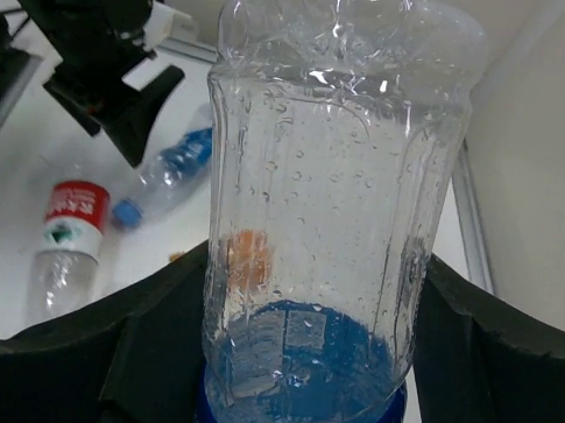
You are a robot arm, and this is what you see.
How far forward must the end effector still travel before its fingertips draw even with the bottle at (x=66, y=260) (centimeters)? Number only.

16.5

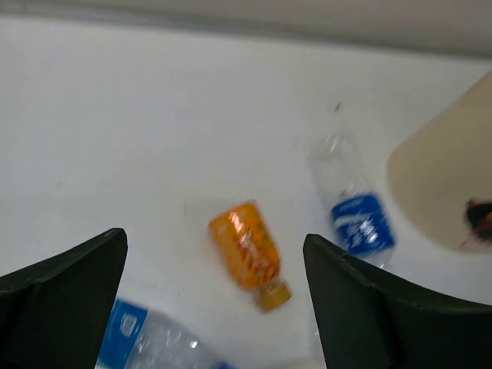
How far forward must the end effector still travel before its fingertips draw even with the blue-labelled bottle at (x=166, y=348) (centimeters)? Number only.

1.5

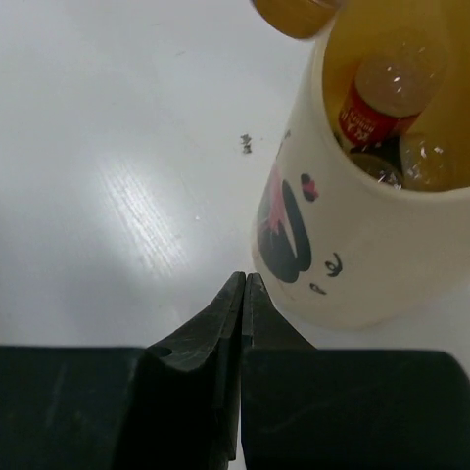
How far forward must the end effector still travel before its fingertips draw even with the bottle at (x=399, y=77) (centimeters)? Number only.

17.8

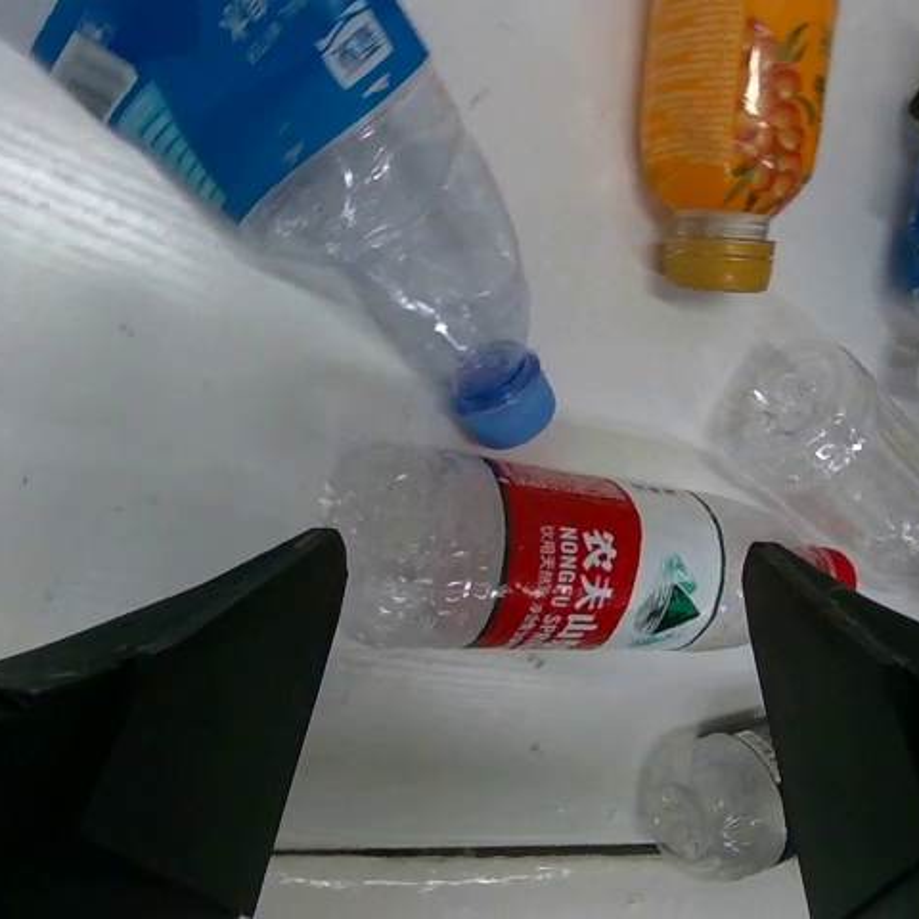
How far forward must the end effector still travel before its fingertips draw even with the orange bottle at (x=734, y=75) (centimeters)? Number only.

16.9

